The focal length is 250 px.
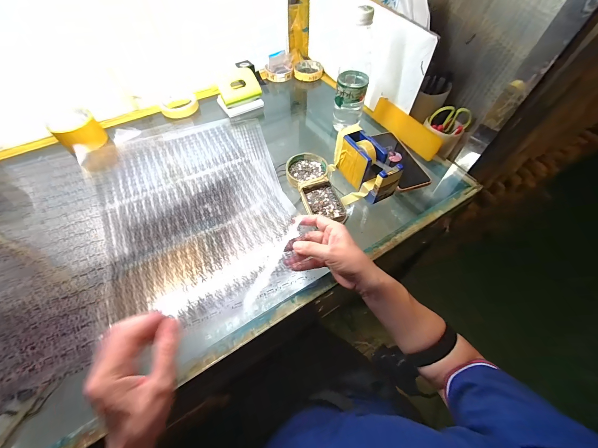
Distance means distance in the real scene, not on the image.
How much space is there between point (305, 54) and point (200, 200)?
0.619m

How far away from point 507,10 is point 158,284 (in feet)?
2.481

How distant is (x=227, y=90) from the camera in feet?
2.008

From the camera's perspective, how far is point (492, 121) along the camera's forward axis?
0.453 metres

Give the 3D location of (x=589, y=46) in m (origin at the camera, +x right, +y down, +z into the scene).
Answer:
(0.415, -0.254, 0.360)

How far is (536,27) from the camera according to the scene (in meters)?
0.416

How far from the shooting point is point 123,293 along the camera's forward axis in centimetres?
38.3

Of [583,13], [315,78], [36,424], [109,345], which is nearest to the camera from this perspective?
[109,345]

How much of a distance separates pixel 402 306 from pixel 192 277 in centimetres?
31.6

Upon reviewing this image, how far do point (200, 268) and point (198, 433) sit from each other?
0.245 meters

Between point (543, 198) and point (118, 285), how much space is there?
141.6 centimetres

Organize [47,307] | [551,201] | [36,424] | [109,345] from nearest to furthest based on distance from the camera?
[109,345] → [47,307] → [36,424] → [551,201]

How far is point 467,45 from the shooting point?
526mm

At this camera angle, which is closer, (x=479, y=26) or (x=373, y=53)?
(x=479, y=26)

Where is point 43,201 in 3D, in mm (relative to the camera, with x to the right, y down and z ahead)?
(-497, -44, 490)

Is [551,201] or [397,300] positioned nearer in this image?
[397,300]

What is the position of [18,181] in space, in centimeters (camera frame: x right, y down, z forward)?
(-58.5, -8.9, 52.5)

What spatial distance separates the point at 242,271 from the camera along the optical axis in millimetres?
394

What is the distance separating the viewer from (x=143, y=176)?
20.62 inches

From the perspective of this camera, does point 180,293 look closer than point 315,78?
Yes

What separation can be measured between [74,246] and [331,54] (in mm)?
769

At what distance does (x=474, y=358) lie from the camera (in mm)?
339

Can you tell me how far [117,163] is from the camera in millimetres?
540
